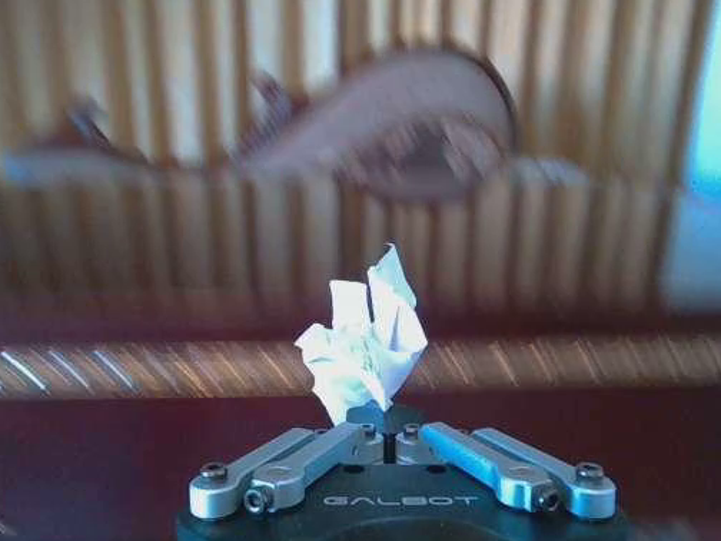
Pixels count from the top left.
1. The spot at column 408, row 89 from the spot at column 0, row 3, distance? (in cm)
Approx. 160.4 cm.
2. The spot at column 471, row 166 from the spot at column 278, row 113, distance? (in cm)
Approx. 67.7 cm.
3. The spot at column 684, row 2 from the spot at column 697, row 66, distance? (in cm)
Approx. 24.7 cm.
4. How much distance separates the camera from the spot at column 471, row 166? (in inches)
Approx. 61.4 in.
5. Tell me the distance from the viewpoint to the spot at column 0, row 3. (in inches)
Approx. 82.6 in.
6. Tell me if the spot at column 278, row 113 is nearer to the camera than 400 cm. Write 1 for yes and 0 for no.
1
